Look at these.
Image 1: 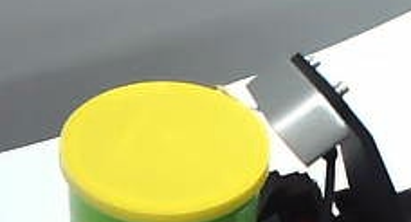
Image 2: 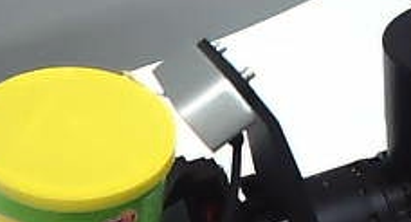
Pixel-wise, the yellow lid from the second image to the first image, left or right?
right
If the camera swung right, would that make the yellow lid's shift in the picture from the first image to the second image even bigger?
yes
